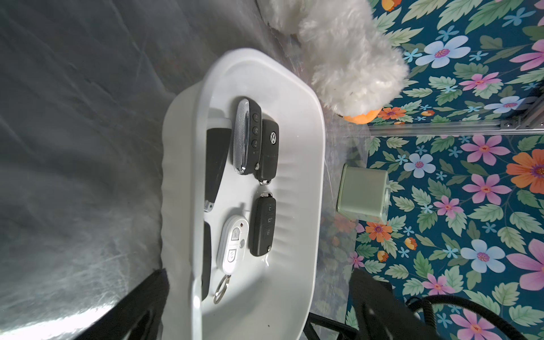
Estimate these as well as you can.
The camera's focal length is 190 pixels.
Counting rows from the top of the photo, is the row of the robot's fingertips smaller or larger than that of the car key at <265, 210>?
larger
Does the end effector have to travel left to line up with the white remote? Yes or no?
yes
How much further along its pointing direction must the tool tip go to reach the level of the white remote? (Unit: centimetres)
7.6
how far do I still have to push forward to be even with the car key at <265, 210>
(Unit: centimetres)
11.0
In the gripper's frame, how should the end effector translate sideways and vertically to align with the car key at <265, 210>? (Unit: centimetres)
0.2 right and 4.6 down
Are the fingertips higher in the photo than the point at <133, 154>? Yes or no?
no
